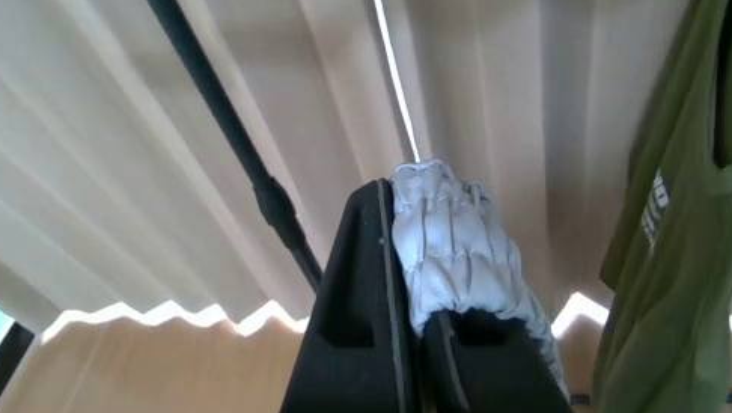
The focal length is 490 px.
Input: distance from camera to the point at <250, 398>?
(A) 1232 millimeters
(B) 2392 millimeters
Output: (A) 1232 millimeters
Input: distance from camera to the point at <116, 106>?
(A) 1269 millimeters
(B) 775 millimeters
(C) 2080 millimeters
Output: (B) 775 millimeters
Input: distance from camera to the point at <161, 410>?
(A) 629 millimeters
(B) 1269 millimeters
Output: (B) 1269 millimeters
Input: distance from camera to the point at <559, 318>?
(A) 268 millimeters
(B) 438 millimeters
(C) 715 millimeters
(D) 1169 millimeters
Output: (D) 1169 millimeters
Input: distance from camera to the point at <615, 115>?
(A) 1039 millimeters
(B) 699 millimeters
(C) 316 millimeters
(D) 470 millimeters
Output: (B) 699 millimeters
Input: distance from camera to the point at <639, 24>?
(A) 359 millimeters
(B) 219 millimeters
(C) 590 millimeters
Output: (C) 590 millimeters
